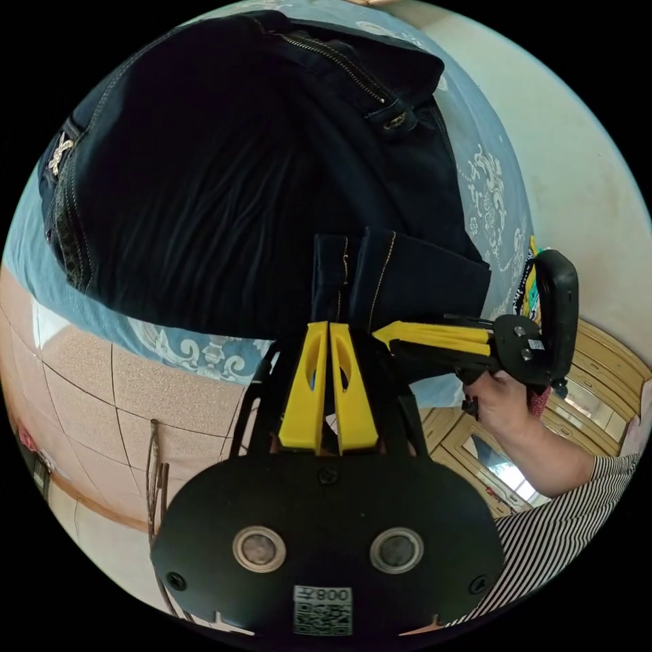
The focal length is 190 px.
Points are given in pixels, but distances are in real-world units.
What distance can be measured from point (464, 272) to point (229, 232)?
0.425 metres

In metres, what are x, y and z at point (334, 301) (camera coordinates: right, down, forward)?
(0.007, -0.039, 0.243)

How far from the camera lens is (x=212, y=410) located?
1061 millimetres

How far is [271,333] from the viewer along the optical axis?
225 millimetres

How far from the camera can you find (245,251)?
183 mm

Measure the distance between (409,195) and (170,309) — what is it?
344 millimetres

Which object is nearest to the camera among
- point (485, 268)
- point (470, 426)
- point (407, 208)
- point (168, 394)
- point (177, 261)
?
point (177, 261)

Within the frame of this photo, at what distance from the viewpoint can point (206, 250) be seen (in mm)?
165

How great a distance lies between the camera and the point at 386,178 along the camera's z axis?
0.645ft

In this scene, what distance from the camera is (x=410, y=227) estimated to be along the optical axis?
0.249 metres

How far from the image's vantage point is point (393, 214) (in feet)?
0.741

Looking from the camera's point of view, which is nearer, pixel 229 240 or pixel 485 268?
pixel 229 240

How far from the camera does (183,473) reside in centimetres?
115.4

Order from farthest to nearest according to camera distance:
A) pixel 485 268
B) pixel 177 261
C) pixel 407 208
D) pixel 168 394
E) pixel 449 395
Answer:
pixel 168 394 → pixel 449 395 → pixel 485 268 → pixel 407 208 → pixel 177 261

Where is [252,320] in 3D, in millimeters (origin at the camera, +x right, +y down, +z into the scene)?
(-88, -13, 212)

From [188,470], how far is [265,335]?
6.509 feet

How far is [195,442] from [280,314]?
1569 mm

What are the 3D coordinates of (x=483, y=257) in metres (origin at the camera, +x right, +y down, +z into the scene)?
(0.429, -0.204, 0.404)

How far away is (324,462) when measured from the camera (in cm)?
5.1

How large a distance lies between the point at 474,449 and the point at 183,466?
8.533 ft

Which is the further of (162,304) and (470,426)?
(470,426)

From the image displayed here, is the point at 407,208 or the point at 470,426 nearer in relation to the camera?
the point at 407,208

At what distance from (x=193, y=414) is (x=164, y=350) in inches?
47.21
